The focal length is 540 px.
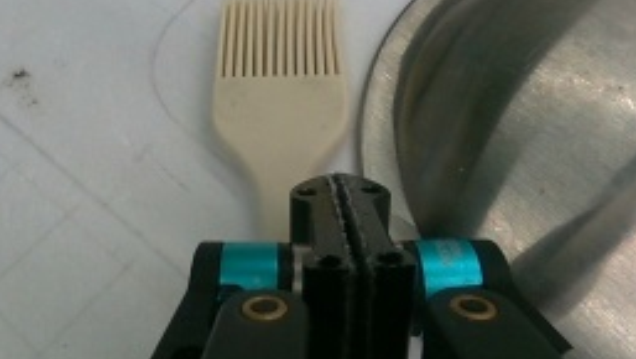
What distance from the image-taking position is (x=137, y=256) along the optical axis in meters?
0.113

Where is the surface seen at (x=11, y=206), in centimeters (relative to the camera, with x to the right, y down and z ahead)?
(-7.0, 0.6, 11.7)

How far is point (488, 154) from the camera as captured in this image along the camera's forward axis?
12.2 cm

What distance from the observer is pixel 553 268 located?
11.1cm

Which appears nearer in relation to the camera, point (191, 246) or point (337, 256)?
point (337, 256)

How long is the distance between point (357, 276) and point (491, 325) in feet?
0.062

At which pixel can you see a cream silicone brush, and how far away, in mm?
[280, 80], 136 mm

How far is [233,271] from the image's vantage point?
0.078 meters

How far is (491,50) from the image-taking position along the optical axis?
136 millimetres

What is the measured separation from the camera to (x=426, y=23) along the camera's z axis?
0.465ft

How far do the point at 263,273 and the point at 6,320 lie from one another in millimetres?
65

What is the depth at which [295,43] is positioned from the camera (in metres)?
0.141

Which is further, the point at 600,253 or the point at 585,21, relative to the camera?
the point at 585,21

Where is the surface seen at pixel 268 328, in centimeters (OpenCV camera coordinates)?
(-0.6, 1.7, 6.1)

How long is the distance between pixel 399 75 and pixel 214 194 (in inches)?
2.11

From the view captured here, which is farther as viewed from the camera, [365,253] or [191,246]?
[191,246]

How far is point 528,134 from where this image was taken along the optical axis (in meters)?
0.124

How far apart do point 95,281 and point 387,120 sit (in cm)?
7.5
